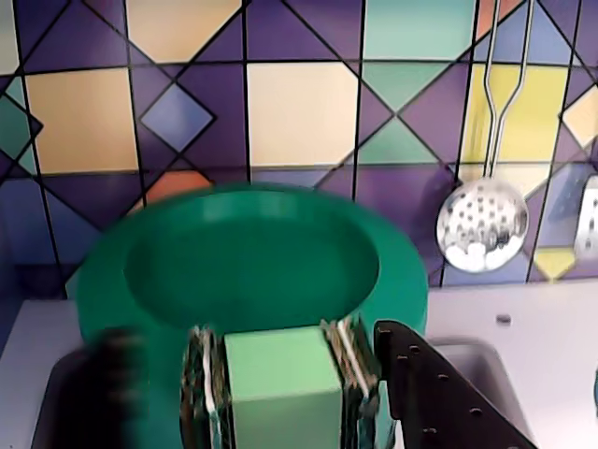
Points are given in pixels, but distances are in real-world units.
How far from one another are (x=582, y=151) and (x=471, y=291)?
11.2 cm

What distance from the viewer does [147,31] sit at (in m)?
0.297

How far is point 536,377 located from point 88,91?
282 mm

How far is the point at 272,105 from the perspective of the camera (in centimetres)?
32.1

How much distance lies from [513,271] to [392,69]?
161mm

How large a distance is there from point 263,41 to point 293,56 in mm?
17

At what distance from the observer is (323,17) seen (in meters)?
0.303

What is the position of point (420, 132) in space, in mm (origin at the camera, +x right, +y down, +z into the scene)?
(55, -49, 338)

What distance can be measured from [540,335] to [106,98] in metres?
0.278

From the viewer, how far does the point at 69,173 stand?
326mm

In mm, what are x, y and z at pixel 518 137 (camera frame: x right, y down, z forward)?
(113, -48, 347)

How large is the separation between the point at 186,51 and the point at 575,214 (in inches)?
9.97

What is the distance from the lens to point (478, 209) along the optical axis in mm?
344

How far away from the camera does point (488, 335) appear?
357 millimetres

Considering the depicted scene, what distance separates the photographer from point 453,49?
0.318 meters

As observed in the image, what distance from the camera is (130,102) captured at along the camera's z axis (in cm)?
31.2

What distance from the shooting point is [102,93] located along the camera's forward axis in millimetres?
308

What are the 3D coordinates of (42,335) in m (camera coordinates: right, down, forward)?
(-0.156, 0.064, 0.333)
